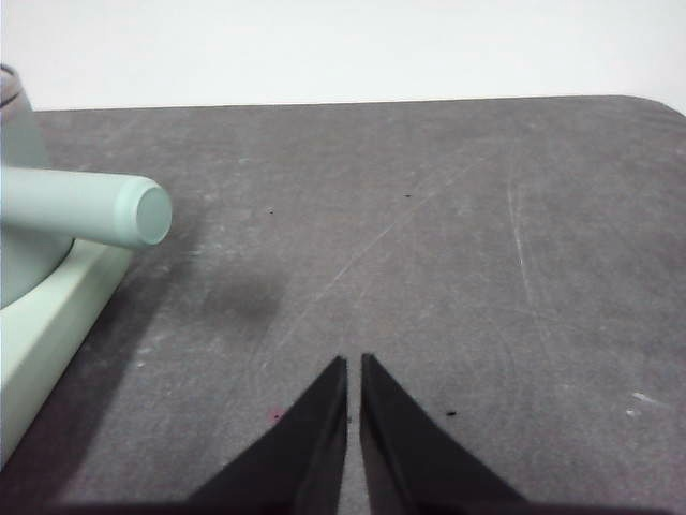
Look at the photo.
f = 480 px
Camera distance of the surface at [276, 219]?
In this image, the depth of the surface at [276, 219] is roughly 417 millimetres.

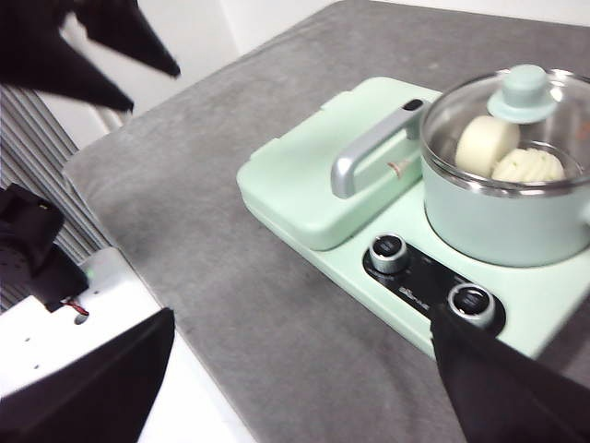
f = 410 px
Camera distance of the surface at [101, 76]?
In this image, the depth of the surface at [101, 76] is roughly 191 millimetres.

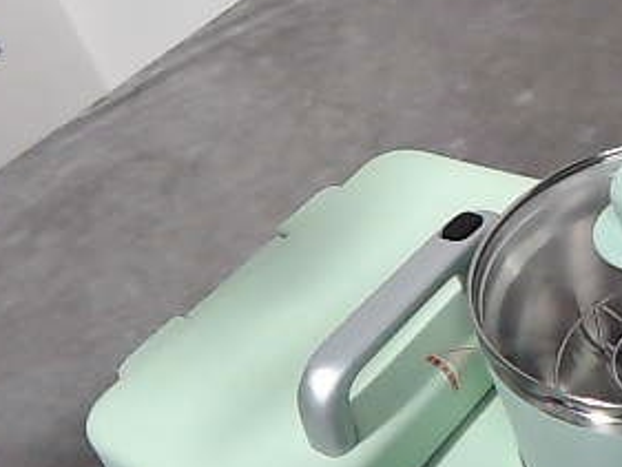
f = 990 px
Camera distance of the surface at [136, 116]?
In this image, the depth of the surface at [136, 116] is roughly 963 millimetres.

